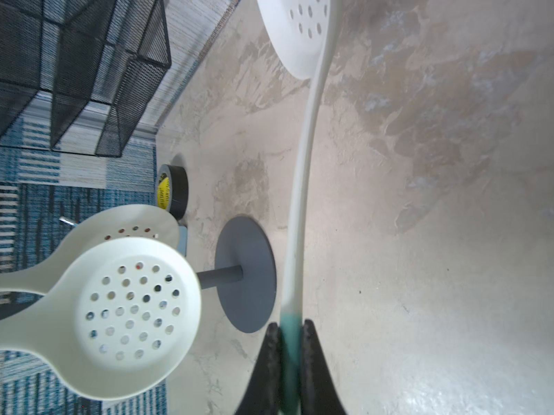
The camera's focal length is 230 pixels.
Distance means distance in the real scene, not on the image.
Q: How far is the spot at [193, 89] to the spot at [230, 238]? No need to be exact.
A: 30 cm
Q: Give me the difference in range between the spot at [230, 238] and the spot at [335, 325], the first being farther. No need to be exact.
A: 13 cm
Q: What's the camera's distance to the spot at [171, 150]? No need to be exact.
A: 55 cm
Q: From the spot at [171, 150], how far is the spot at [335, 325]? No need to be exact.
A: 50 cm
